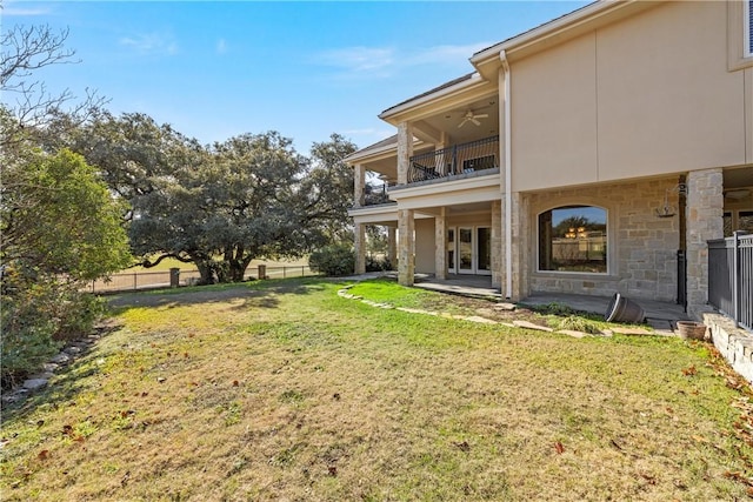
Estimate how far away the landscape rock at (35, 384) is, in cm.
394.1
